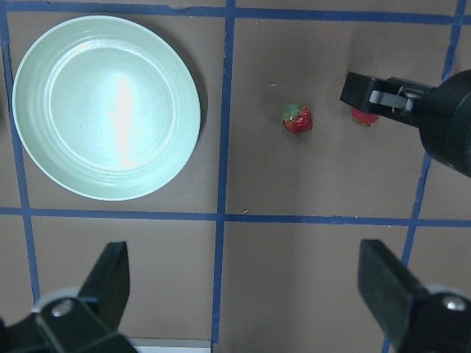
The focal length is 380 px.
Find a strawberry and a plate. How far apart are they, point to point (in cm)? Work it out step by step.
Strawberry: at (296, 119), depth ≈ 40.9 cm
Plate: at (106, 103), depth ≈ 42.3 cm
Gap across the image ≈ 20.9 cm
Depth gap = 42.3 - 40.9 = 1.4 cm
Distance = sqrt(gap across the image^2 + depth gap^2) = sqrt(20.9^2 + 1.4^2) = 20.9 cm
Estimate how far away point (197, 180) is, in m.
0.458
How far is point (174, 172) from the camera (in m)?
0.430
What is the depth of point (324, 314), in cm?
51.9
